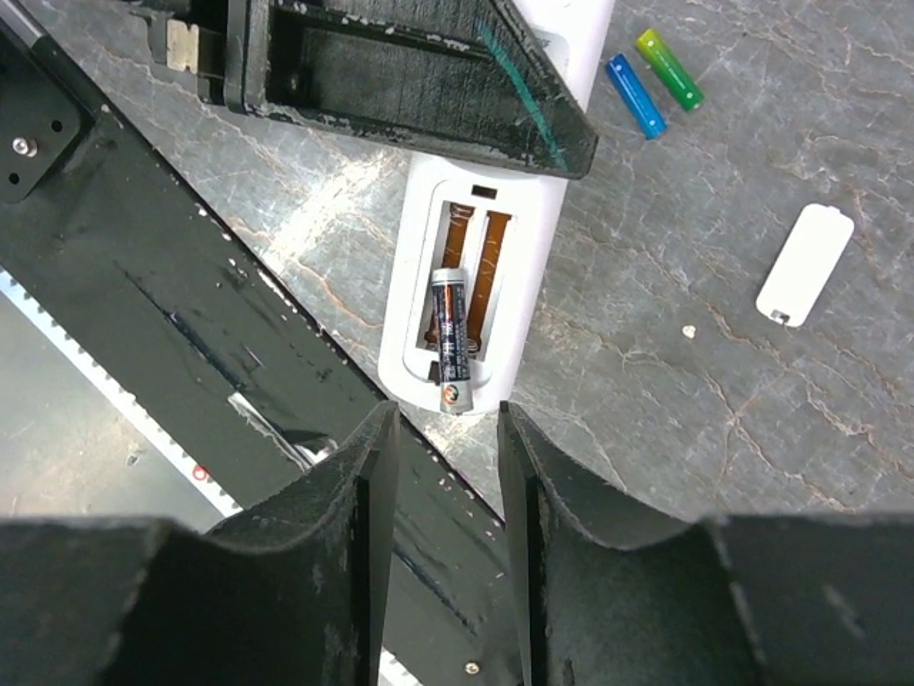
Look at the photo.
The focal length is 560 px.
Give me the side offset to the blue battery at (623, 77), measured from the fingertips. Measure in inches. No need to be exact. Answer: 3in to the right
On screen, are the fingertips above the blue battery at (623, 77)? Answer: No
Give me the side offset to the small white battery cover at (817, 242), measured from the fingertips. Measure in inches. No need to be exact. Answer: 7in to the right
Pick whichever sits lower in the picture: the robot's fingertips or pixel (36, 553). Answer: Pixel (36, 553)
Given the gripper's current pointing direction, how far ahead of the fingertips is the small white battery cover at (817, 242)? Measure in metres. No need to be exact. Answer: 0.13m
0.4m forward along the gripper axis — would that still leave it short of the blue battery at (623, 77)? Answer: No
